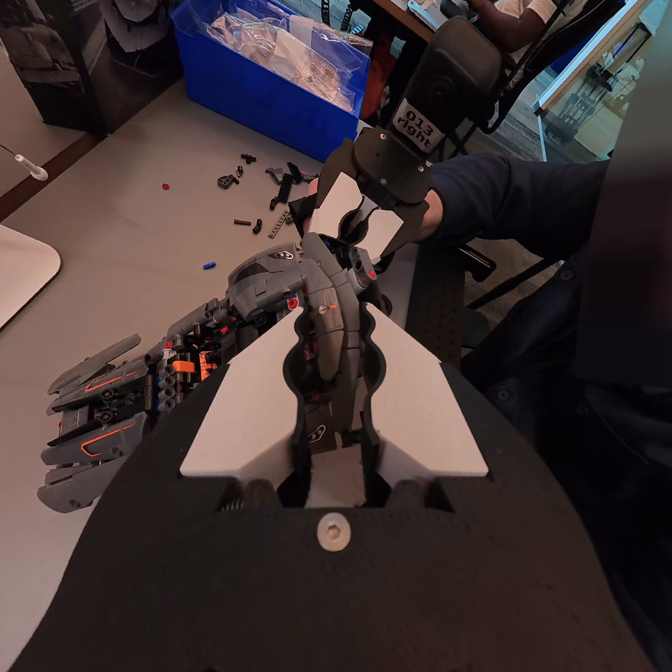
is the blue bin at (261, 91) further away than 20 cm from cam yep
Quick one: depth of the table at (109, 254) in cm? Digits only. 33.2
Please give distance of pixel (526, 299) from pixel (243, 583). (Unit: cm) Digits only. 49.2
